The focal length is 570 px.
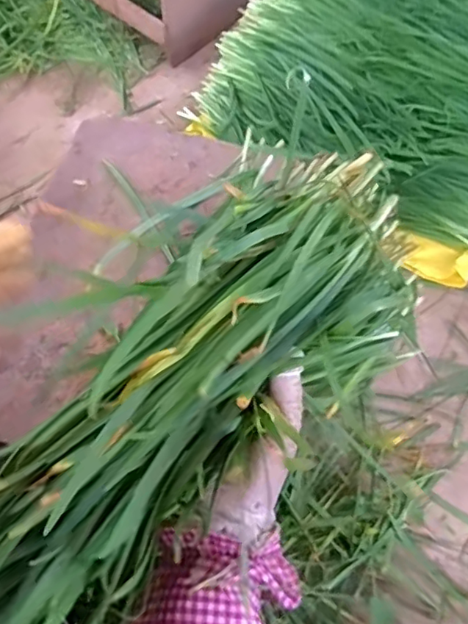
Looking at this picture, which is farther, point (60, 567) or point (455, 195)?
point (455, 195)

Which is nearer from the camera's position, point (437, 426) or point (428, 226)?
point (437, 426)

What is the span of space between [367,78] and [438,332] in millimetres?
415

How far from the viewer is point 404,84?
34.29 inches

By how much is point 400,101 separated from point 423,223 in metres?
0.196

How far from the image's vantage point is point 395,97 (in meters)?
0.872

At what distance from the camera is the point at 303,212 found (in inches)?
14.54

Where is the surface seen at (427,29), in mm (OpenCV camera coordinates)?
(318, -465, 915)

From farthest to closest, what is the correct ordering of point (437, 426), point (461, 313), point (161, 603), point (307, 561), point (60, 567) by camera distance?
point (461, 313)
point (437, 426)
point (307, 561)
point (161, 603)
point (60, 567)

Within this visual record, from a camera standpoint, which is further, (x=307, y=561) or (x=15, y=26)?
(x=15, y=26)

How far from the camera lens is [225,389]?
0.331 meters

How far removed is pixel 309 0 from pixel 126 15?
0.348 metres

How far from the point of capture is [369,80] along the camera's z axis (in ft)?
2.906

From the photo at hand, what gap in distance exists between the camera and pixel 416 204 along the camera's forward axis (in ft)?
2.979

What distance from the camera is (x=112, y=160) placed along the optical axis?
0.710 m

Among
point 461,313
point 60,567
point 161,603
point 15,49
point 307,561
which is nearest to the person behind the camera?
point 60,567

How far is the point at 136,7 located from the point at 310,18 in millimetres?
331

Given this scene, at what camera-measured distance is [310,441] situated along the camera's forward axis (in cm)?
74.0

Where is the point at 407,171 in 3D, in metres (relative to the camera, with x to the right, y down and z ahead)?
(0.273, -0.221, 0.882)

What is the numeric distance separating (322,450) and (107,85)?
2.607ft

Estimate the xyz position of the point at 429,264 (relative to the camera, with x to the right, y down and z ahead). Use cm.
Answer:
(31.3, -7.6, 90.2)

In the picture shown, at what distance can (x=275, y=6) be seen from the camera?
1.003 m

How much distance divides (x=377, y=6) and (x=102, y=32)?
552mm
